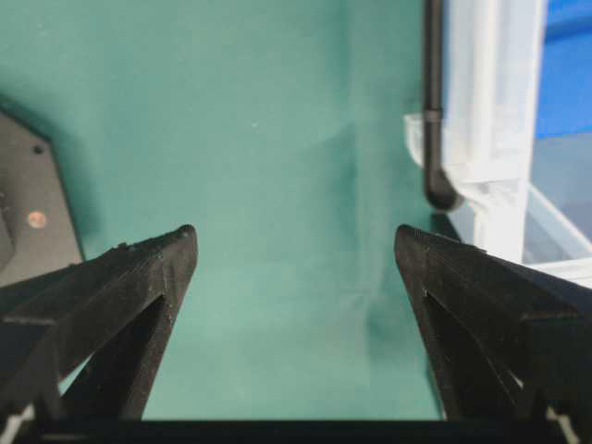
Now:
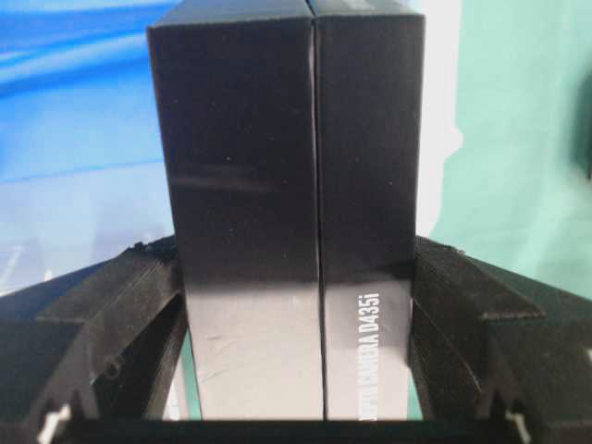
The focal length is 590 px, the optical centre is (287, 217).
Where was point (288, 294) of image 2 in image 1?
out of view
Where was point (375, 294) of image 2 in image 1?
out of view
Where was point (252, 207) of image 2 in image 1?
out of view
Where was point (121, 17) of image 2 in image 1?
out of view
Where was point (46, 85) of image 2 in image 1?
out of view
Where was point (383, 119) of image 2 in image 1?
out of view
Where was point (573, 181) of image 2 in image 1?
out of view
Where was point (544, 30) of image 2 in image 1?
out of view
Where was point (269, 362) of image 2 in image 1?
out of view
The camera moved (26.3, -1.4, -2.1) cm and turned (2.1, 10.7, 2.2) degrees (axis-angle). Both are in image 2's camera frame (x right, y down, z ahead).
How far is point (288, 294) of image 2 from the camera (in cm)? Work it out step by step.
Match in image 1: out of view, so can't triangulate
Depth ≈ 13.1 cm
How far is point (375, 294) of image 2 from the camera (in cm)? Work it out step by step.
Match in image 1: out of view, so can't triangulate
Depth ≈ 13.2 cm
